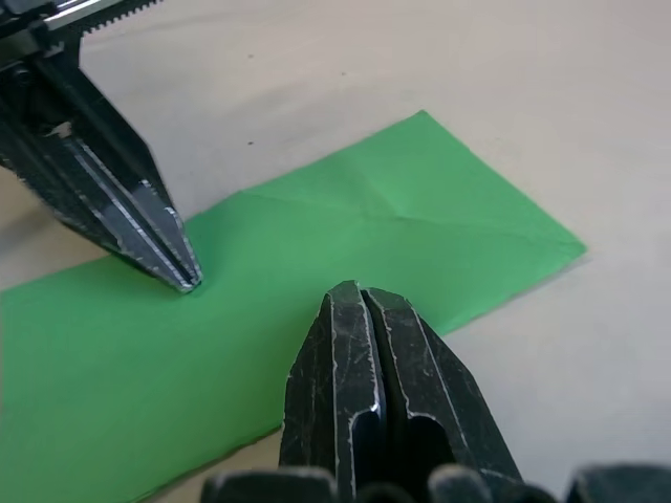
Let me know the depth of the point at (536, 206). Give it in inches. Digits only. 4.6
I'm wondering how far the point at (426, 204) is from the point at (373, 230). Give it in inches. Digits only. 0.7
Tell which is farther away: the point at (37, 128) or the point at (453, 446). point at (37, 128)
Work out how far the point at (370, 378) is from the camera's viewpoint. Give it in inches. Digits only. 2.4
